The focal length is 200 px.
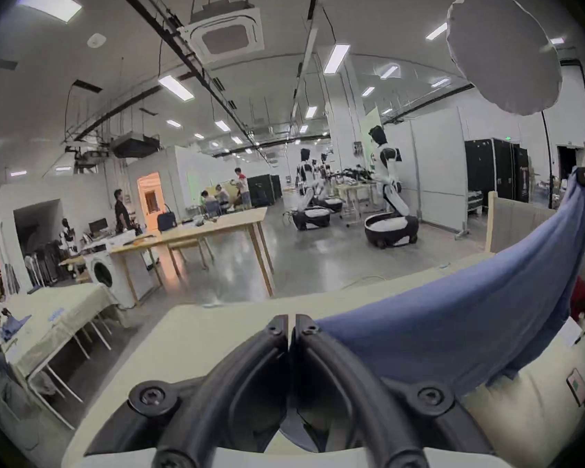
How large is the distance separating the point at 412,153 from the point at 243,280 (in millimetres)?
3245

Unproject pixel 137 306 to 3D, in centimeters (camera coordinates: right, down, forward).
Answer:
(-183.4, 87.2, 174.2)

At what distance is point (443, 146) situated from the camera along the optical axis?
2030 millimetres

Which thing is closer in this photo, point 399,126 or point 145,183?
point 399,126

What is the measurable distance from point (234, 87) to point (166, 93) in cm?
251.7

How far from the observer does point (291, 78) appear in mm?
5726

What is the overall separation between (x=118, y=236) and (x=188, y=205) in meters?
4.923

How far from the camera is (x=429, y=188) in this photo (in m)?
2.543

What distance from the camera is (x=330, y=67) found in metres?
3.171

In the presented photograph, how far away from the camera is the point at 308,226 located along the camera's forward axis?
3728 mm

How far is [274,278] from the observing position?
213.7cm

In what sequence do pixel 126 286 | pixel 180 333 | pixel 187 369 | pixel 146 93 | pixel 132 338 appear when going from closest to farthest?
pixel 187 369
pixel 180 333
pixel 132 338
pixel 126 286
pixel 146 93

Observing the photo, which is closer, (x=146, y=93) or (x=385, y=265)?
(x=385, y=265)

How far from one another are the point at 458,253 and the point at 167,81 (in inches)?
204.89

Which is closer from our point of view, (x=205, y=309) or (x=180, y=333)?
(x=180, y=333)

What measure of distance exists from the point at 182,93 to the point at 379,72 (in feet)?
22.237

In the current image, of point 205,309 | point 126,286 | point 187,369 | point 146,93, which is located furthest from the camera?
point 146,93

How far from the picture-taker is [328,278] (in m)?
1.938

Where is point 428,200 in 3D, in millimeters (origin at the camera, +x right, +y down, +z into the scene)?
(2181, -536, 2635)

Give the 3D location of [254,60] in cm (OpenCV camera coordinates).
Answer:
(-116.5, -530.9, 437.5)

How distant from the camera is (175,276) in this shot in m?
2.516

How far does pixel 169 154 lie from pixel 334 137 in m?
5.435

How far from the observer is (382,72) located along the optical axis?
521.8cm
